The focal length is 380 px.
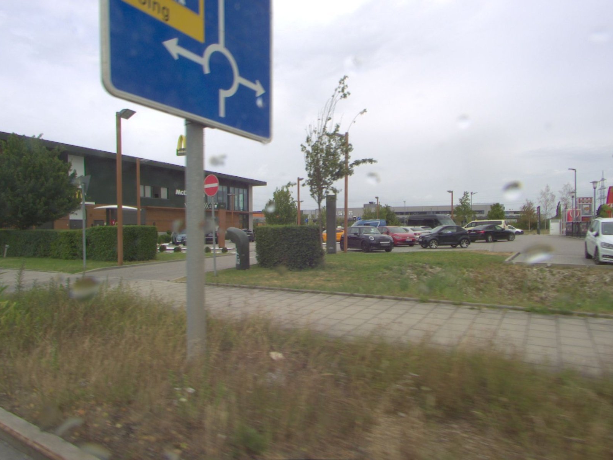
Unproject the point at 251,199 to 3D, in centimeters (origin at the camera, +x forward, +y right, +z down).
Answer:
(6598, -954, -516)

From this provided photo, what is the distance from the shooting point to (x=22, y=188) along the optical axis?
19.2 m

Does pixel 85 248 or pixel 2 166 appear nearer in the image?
pixel 85 248

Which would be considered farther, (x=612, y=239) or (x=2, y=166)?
(x=2, y=166)

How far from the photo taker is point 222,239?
90.3 ft

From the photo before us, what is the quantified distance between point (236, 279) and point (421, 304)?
5.34 m

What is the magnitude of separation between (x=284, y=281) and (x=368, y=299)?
2962 mm

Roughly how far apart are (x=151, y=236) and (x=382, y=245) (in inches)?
454

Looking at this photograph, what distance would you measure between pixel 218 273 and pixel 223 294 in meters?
2.83

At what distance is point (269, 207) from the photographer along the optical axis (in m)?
34.4

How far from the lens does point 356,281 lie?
9668 millimetres

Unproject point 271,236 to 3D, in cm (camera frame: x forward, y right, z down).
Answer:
(1308, -122, 23)

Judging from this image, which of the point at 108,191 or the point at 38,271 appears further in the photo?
the point at 108,191

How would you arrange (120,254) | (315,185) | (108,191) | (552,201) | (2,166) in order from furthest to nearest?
1. (552,201)
2. (108,191)
3. (2,166)
4. (120,254)
5. (315,185)

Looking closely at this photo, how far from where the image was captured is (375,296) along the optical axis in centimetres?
746

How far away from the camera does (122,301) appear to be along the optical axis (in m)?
6.60

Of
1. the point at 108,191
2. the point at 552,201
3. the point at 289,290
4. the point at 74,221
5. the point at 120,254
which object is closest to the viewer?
the point at 289,290

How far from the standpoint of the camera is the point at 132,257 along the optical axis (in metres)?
17.6

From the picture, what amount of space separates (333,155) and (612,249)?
9794mm

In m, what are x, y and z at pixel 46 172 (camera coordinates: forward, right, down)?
(20.16, -13.82, -2.94)

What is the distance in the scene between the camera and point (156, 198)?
47798mm

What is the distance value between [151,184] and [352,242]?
34068 mm

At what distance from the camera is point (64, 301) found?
20.1 feet
